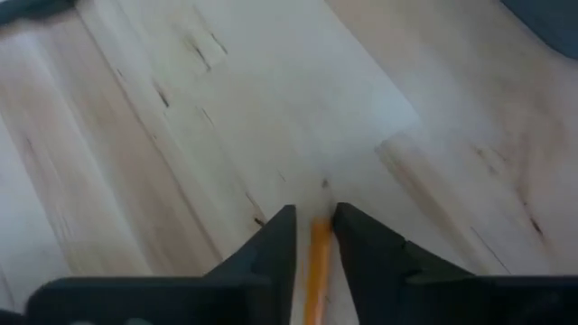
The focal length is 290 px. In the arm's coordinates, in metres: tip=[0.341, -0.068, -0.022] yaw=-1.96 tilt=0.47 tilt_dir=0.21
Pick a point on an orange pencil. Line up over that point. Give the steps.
Orange pencil: at (320, 248)
Where the gripper would land: (317, 213)
Offset right in the picture ≈ 0.003 m
Offset up in the picture ≈ -0.010 m
Picture right, in the arm's axes = (cos(yaw), sin(yaw)) = (cos(-1.96), sin(-1.96)) = (-0.379, -0.925)
Picture up, in the arm's axes = (-sin(yaw), cos(yaw)) = (0.925, -0.379)
Move = offset right * picture right + offset up * picture up = 0.003 * (-0.379, -0.925) + (-0.010) * (0.925, -0.379) = (-0.010, 0.001) m
Target = tip + move = (0.341, -0.068) + (-0.010, 0.001) = (0.331, -0.067) m
Distance to move = sqrt((-0.010)^2 + 0.001^2) = 0.010 m
Lined up already (within 0.02 m)? 0.010 < 0.02, so yes
